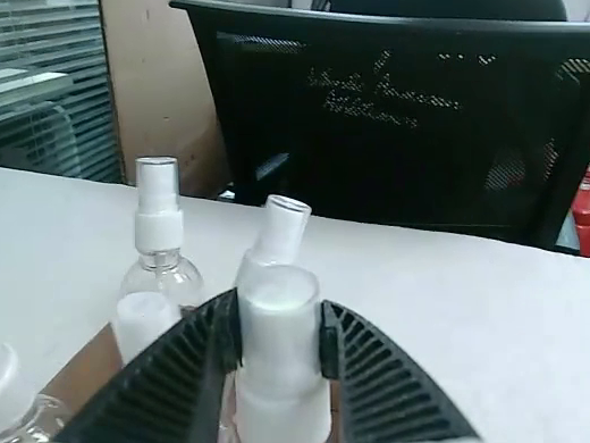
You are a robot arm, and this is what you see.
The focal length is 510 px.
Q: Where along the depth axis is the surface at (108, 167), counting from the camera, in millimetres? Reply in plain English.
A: The camera is separated from the surface at (108, 167) by 1161 millimetres.
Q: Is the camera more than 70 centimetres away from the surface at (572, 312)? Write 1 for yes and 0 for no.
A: 0
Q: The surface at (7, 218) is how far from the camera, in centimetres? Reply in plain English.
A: In camera coordinates, the surface at (7, 218) has a depth of 50.4 centimetres.
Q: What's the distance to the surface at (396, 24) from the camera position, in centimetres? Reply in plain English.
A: From where the picture was taken, the surface at (396, 24) is about 43.7 centimetres away.
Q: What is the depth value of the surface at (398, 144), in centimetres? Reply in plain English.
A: From where the picture was taken, the surface at (398, 144) is about 55.8 centimetres away.
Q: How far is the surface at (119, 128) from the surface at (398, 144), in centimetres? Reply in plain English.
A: Going straight from the surface at (119, 128) to the surface at (398, 144) covers 70.0 centimetres.
